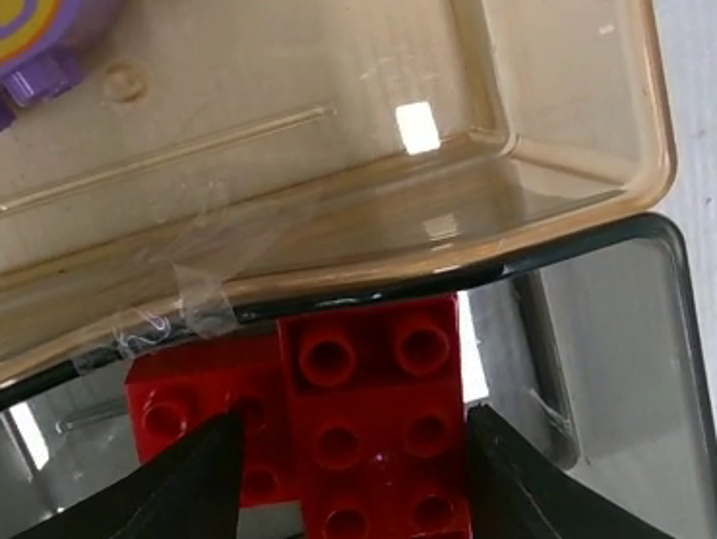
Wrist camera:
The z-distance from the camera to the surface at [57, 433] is 17.2 cm.
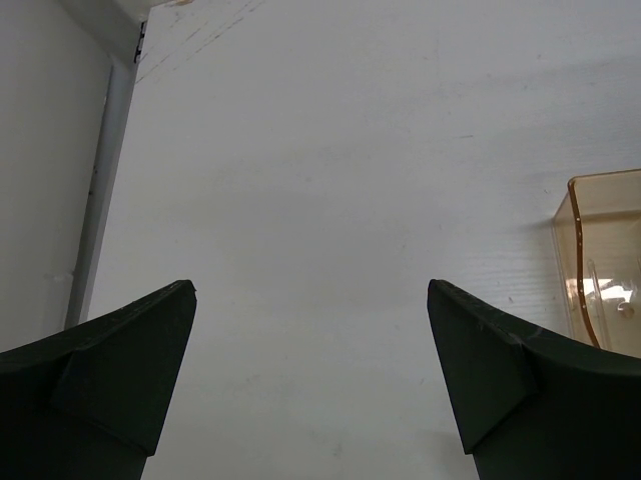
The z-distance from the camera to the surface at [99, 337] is 9.1 cm.
